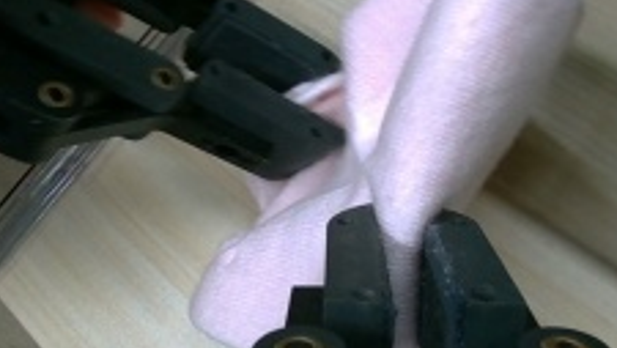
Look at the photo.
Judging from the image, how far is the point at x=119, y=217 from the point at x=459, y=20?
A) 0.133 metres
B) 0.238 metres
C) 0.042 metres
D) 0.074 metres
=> A) 0.133 metres
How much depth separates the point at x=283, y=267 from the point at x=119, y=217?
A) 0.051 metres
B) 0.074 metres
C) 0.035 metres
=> B) 0.074 metres
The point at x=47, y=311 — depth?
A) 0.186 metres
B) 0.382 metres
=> A) 0.186 metres
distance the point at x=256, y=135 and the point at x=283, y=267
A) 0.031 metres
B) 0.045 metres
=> A) 0.031 metres
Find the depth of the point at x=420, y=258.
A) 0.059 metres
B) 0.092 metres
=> B) 0.092 metres
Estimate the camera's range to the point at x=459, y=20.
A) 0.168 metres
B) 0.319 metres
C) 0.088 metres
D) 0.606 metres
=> C) 0.088 metres
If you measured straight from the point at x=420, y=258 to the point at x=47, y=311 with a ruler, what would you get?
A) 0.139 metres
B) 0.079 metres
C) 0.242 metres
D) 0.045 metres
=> A) 0.139 metres
